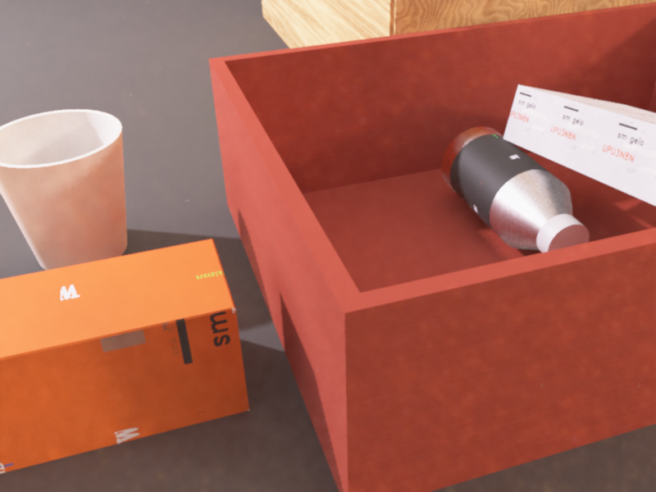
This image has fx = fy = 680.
**Answer this for the image: the point at (59,384) closer to the camera than the point at (513,167)? Write 1 for yes and 0 for no.**
1

**Tell me which of the bottle near (511,192) and the point at (134,363) is more distant from the lens.**
The bottle near (511,192).

**How far does the cup near (66,192) lie from the point of view of this shot? Use m.**
0.430 m.

**Which is the far one, the point at (207,252) or the point at (496,173)?**
The point at (496,173).

**Camera-to-point at (226,220) range? Use m.**
0.528 m.

**How far away does the point at (215,319) sit from the point where this was shot? Use m.**
0.325 m.

**If you measured straight from the bottle near (511,192) to the point at (134,363) with a ruler, what would you get? Use m.**
0.265 m.

